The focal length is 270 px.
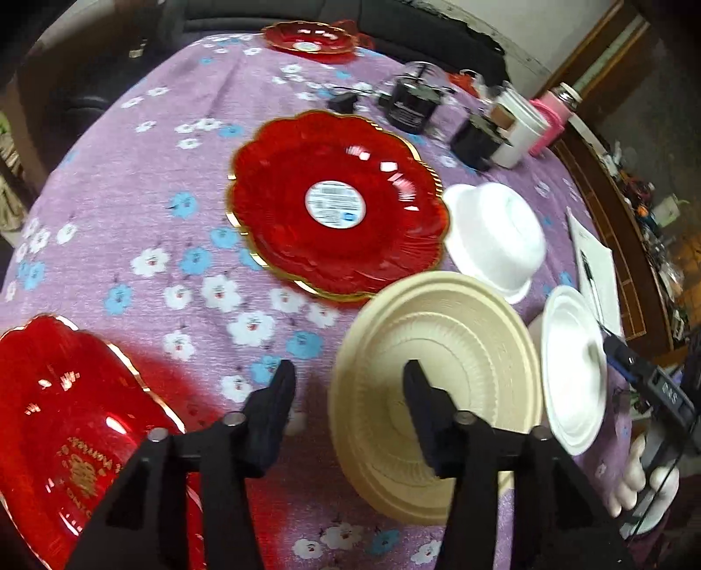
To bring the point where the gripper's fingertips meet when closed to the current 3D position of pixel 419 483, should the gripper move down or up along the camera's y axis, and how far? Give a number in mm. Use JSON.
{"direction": "down", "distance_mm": 74}

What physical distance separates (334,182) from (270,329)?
0.125 metres

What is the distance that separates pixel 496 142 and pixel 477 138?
2.4 cm

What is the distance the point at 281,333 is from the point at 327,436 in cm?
6.8

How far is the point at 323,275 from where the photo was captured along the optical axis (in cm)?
16.1

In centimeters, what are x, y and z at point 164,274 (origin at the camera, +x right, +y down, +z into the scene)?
(-11.8, -1.3, 14.2)

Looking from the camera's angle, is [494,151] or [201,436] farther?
[494,151]

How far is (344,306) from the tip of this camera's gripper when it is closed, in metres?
0.052

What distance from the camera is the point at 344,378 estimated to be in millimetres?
109

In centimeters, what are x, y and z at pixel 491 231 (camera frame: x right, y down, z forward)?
(11.6, -5.2, 19.3)

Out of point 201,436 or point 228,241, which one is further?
point 228,241

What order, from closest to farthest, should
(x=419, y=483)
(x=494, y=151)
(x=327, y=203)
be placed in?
1. (x=419, y=483)
2. (x=327, y=203)
3. (x=494, y=151)

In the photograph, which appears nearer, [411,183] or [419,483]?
[419,483]

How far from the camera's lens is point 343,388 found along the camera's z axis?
10.8 centimetres

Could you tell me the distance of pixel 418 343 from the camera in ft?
0.562

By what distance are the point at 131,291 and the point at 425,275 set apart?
0.182m

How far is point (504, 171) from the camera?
0.326 meters

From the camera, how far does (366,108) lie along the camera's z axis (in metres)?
0.270

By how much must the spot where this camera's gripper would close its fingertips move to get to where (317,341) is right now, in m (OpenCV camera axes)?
(-0.019, -0.006, 0.030)

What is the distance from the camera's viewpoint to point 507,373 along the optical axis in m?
0.160

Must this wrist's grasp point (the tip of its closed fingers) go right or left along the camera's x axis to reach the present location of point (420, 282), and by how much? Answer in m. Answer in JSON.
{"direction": "right", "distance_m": 0.038}

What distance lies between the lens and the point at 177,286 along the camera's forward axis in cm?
14.3

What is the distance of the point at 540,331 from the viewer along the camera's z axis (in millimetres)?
160

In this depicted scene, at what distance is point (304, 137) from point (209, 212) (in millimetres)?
94

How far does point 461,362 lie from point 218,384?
0.159 m

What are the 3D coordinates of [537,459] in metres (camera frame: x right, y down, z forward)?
(0.052, 0.045, 0.050)

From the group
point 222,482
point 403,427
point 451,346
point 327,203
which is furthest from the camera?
point 327,203
